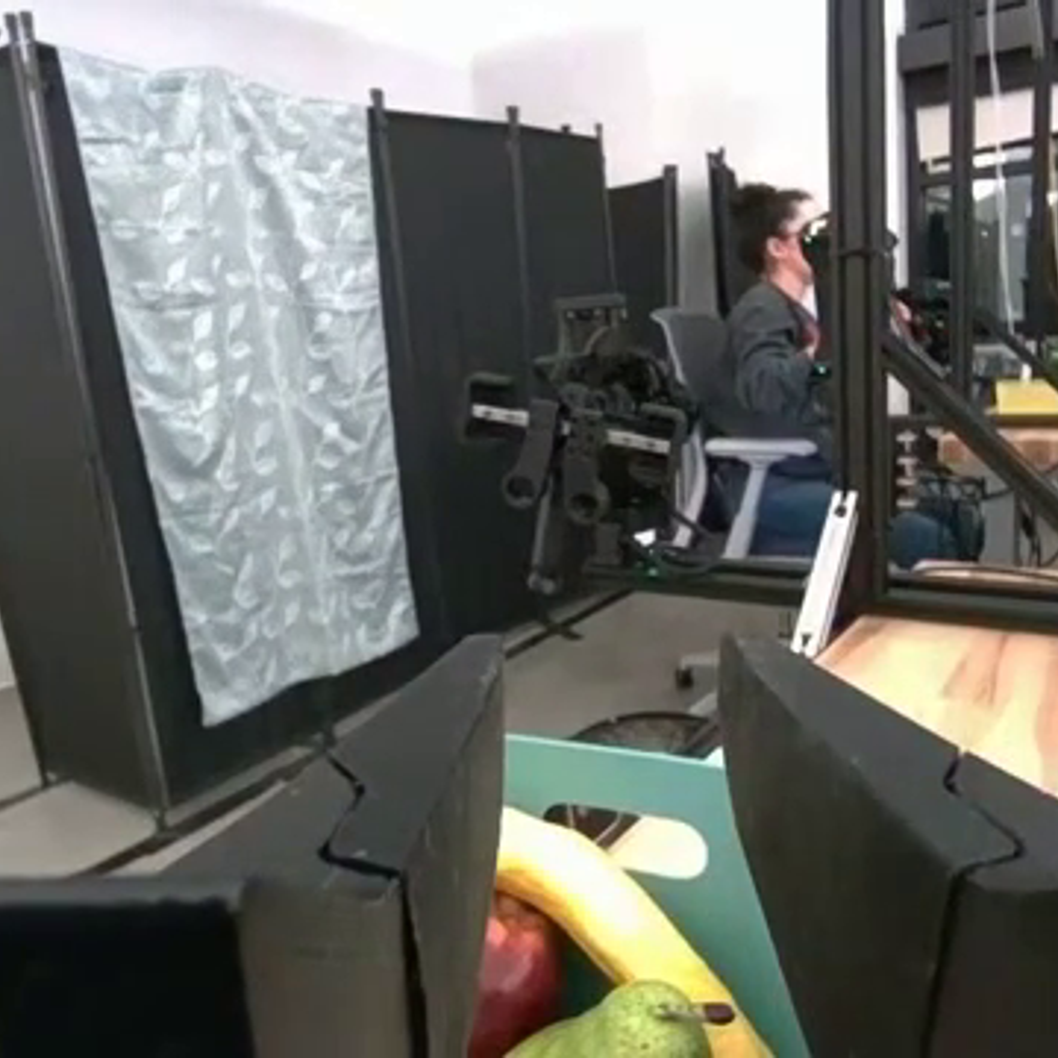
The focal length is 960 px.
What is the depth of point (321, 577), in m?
2.321
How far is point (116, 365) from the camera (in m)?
1.916
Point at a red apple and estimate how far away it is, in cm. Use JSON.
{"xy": [521, 968], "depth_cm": 28.4}
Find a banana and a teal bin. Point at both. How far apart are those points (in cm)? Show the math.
Banana: pixel (559, 871), depth ≈ 30.0 cm
Teal bin: pixel (559, 774), depth ≈ 34.0 cm
Difference in the image plane ≈ 2.0 cm
Depth difference = 34.0 − 30.0 = 4.0 cm
Total distance = √(difference in the image plane² + depth difference²) = √(2.0² + 4.0²) = 4.5 cm
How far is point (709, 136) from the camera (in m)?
3.497
